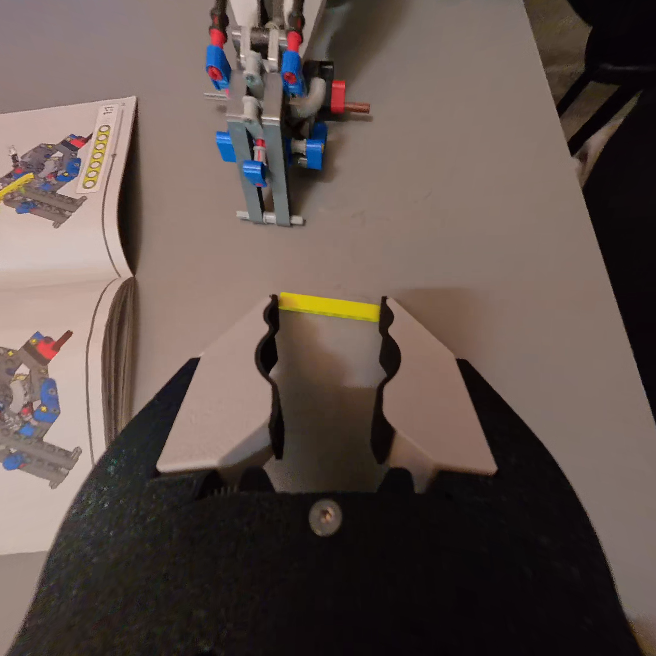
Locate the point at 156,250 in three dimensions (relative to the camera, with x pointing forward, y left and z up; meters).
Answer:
(0.164, 0.103, 0.046)

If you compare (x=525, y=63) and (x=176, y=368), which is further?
(x=525, y=63)

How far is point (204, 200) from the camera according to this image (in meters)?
0.171

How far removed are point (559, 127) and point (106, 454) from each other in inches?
10.84

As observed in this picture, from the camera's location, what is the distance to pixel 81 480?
0.132 metres

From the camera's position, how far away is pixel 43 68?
0.194 metres

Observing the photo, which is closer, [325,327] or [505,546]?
[505,546]

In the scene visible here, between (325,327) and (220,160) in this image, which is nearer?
(325,327)

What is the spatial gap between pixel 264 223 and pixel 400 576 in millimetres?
167

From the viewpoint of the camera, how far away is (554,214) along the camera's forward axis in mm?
163

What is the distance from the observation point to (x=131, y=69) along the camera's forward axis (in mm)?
192

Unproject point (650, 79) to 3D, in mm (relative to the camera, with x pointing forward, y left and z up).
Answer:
(227, -266, 205)

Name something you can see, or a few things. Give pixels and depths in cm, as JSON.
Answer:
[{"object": "open instruction booklet", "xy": [60, 248], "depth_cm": 15.2}, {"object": "flat yellow plastic beam", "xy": [328, 307], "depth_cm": 14.8}]

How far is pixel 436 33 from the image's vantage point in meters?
0.192

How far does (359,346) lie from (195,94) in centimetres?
20.3

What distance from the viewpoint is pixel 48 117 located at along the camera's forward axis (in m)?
0.183

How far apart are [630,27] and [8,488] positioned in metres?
0.485

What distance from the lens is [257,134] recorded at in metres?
0.127
